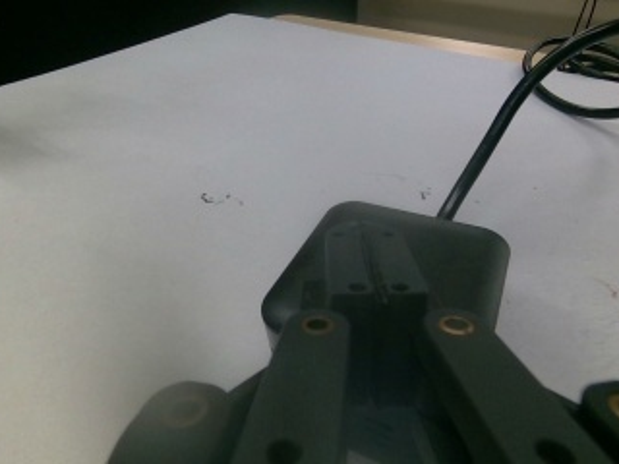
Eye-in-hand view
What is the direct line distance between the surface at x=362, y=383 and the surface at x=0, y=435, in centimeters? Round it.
approximately 15 cm
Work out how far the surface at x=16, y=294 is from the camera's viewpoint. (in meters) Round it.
approximately 0.21 m
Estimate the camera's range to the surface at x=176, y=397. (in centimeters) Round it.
approximately 6 cm
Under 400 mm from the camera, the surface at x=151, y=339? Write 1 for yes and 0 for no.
1
